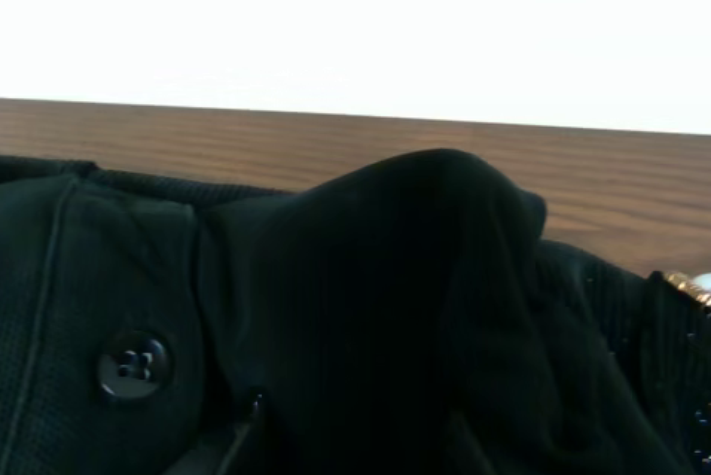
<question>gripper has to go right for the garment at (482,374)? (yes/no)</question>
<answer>yes</answer>
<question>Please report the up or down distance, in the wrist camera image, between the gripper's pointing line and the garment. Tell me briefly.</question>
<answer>A correction of 1.2 cm up.</answer>
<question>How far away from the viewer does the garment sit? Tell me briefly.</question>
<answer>I'd say 8.8 cm.</answer>
